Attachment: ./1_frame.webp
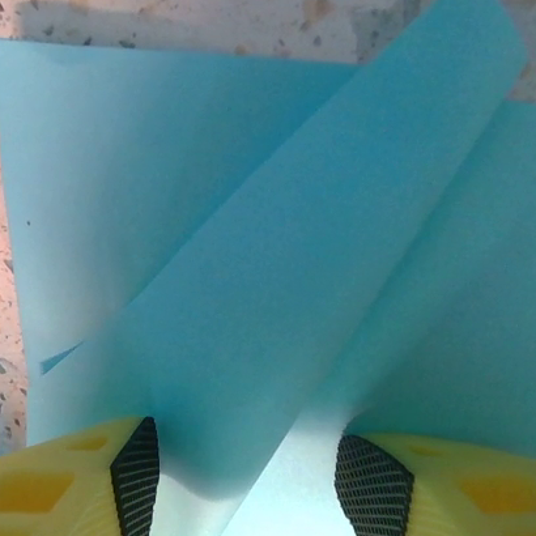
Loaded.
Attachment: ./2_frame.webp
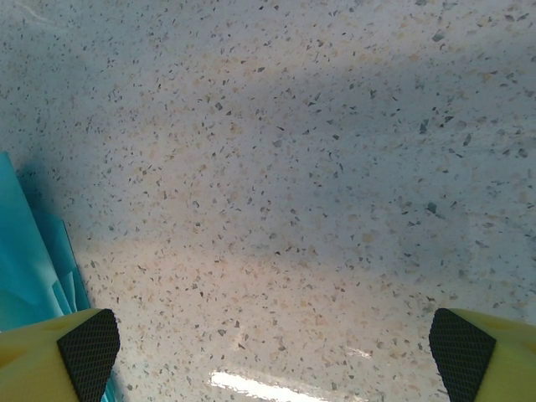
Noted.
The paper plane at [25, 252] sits 173 millimeters from the gripper's fingertips.
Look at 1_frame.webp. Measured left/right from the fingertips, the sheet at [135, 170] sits 21 millimeters left.
